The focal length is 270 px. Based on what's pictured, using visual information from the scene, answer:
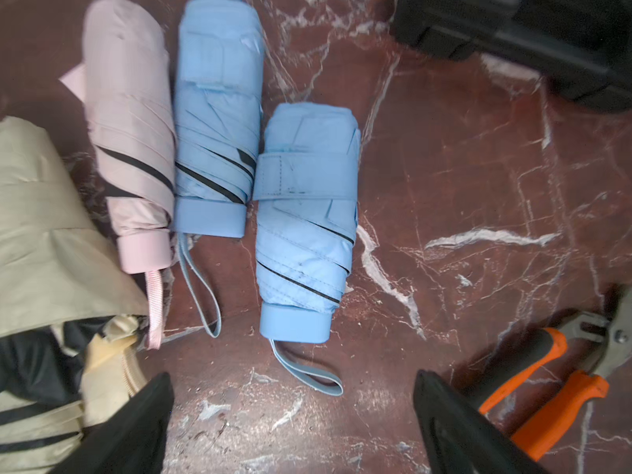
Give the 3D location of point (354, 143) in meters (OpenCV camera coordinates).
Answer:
(0.027, -0.063, 0.195)

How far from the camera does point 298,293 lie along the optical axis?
0.622ft

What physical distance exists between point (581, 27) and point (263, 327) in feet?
1.06

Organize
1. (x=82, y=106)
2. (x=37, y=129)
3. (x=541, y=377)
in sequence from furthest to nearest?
(x=541, y=377)
(x=82, y=106)
(x=37, y=129)

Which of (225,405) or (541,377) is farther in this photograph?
(541,377)

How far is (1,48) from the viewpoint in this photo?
0.610ft

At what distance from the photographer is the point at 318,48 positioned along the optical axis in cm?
23.0

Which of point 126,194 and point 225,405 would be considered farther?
point 225,405

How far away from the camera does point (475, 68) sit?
0.26 m

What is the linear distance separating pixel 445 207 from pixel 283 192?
15.1 cm

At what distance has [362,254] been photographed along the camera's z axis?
0.23m

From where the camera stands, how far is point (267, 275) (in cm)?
19.1

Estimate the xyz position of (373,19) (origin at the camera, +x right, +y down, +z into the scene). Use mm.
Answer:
(50, -181, 239)

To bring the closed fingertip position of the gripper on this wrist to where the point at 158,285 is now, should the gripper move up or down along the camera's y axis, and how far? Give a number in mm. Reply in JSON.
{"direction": "up", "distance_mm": 20}

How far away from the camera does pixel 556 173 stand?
0.27m

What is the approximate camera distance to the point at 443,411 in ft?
0.28

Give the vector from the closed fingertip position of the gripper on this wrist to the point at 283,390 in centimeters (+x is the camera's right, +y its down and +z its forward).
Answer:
(-2.0, 6.7, 12.0)

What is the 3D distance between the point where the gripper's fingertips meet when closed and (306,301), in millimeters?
95

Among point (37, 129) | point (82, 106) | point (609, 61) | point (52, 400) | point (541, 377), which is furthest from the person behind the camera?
point (541, 377)

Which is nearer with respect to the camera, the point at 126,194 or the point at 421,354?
the point at 126,194

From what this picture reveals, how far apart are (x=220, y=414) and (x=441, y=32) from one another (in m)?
0.33

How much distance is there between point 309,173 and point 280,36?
0.13 metres

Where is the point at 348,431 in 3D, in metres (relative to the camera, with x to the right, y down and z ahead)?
(0.026, 0.150, 0.225)

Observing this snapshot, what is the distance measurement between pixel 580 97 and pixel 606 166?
69mm

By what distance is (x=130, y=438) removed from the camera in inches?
2.69

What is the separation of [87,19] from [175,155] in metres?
0.09

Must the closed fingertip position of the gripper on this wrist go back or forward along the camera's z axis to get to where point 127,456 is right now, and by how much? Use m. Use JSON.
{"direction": "back", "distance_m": 0.027}
